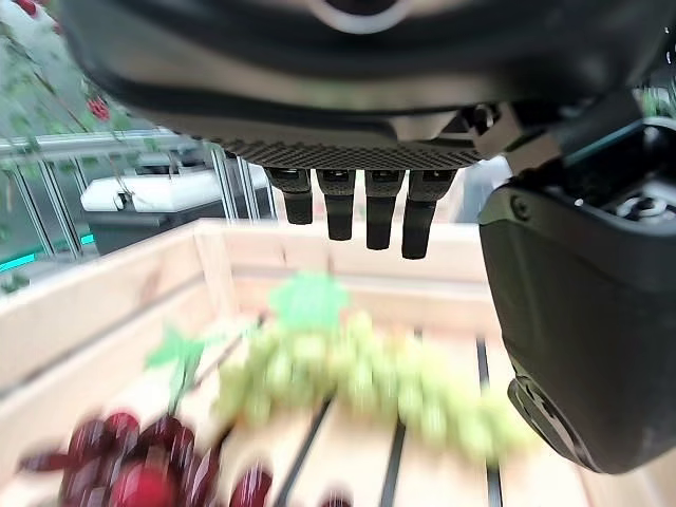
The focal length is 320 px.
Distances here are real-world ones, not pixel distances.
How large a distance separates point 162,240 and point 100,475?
9.48 inches

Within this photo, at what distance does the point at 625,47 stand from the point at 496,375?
0.288 metres

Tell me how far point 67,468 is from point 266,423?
4.83 inches

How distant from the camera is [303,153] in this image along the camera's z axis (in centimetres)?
7.9

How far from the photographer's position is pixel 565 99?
0.170 ft

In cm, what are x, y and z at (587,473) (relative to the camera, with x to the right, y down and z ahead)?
(14.4, 13.0, 19.5)

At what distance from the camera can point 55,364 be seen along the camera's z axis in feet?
0.862

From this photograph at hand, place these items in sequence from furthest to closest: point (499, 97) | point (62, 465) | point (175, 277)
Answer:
point (175, 277)
point (62, 465)
point (499, 97)

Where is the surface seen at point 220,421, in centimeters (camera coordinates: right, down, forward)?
(-10.5, 12.4, 24.8)

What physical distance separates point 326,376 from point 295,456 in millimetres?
62

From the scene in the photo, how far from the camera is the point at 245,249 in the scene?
16.04 inches

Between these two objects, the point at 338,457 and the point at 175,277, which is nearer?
the point at 338,457

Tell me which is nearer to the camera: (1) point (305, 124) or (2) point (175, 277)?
(1) point (305, 124)

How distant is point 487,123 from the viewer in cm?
6.1

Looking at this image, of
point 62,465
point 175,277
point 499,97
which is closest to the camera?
point 499,97

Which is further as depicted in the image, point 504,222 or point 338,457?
point 338,457

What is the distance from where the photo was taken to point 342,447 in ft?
0.721

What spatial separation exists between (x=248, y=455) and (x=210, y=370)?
116 mm

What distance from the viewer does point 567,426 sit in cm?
8.4

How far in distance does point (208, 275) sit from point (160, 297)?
6.5cm

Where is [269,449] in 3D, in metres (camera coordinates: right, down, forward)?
(-0.061, 0.132, 0.226)

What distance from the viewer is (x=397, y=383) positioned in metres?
0.248

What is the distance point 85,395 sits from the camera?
0.920 feet
